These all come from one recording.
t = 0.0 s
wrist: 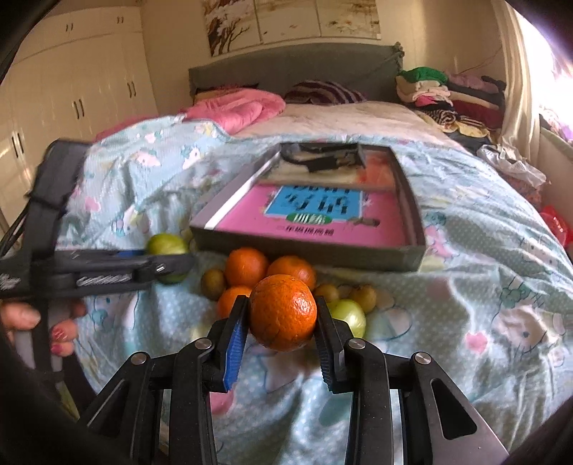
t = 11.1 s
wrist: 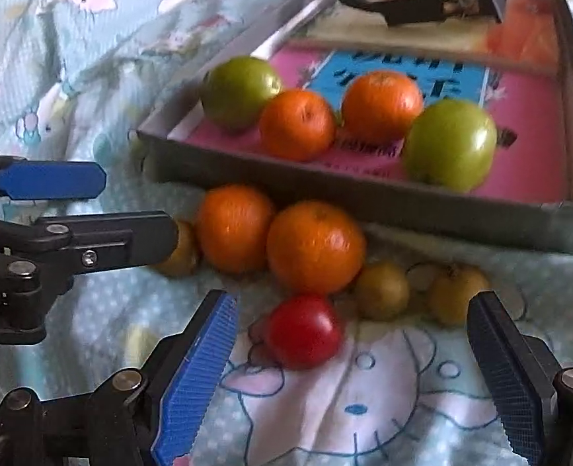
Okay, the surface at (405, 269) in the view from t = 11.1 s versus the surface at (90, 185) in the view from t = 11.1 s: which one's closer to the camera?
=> The surface at (405, 269) in the view from t = 11.1 s is nearer.
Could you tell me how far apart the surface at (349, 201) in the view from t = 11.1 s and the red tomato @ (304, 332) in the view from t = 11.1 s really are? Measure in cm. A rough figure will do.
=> They're about 5 centimeters apart.
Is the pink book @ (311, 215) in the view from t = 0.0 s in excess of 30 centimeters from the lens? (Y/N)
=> N
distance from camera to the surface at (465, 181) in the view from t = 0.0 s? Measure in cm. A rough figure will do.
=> About 30 centimeters.
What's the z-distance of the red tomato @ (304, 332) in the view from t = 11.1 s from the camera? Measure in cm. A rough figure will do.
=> Depth: 15 centimeters.
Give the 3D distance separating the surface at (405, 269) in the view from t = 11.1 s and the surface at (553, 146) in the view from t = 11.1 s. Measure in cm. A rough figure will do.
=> They're about 11 centimeters apart.
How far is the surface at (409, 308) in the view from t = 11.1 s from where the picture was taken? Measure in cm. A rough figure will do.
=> Somewhere near 16 centimeters.
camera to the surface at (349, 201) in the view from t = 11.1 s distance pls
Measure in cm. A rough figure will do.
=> Approximately 16 centimeters.
